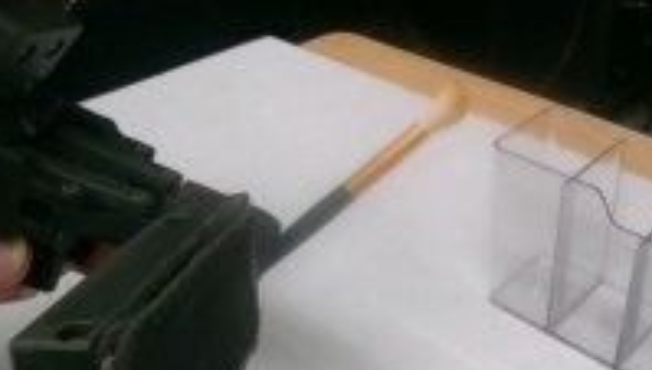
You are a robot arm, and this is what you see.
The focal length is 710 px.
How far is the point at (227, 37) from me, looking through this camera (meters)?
I'd say 1.516 m.
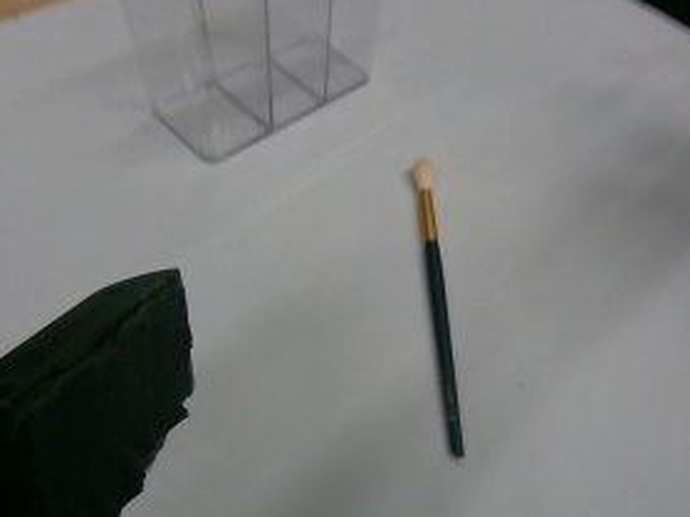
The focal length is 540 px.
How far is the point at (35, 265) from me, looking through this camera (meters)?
I'd say 0.261 m.
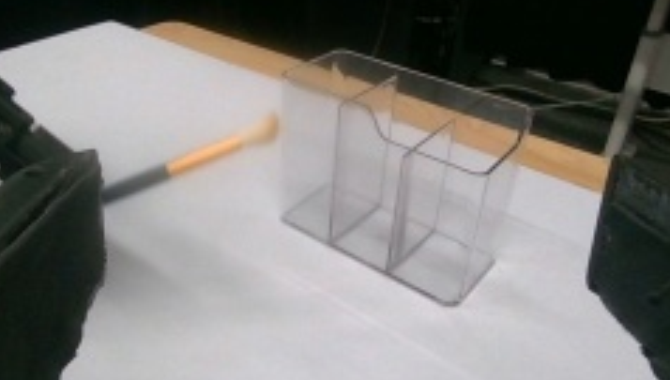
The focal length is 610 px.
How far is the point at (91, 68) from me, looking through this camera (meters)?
I'd say 0.587 m.
